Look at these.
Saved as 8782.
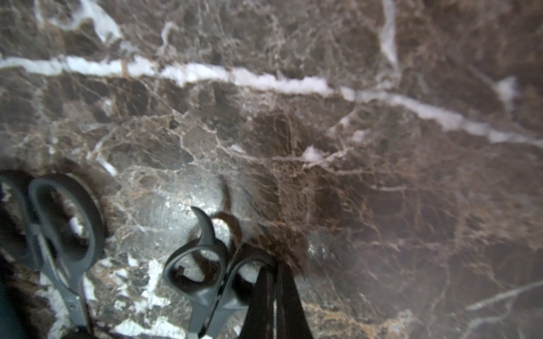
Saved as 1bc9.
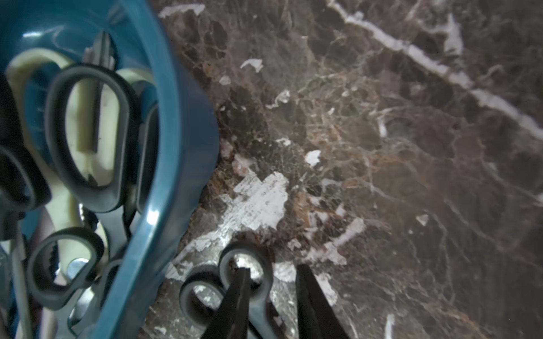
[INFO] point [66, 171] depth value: 89 millimeters
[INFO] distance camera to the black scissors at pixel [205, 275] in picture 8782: 101 millimeters
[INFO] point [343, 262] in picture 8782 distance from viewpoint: 92 millimeters
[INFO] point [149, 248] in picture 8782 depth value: 100 millimeters
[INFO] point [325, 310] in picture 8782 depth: 101 millimeters
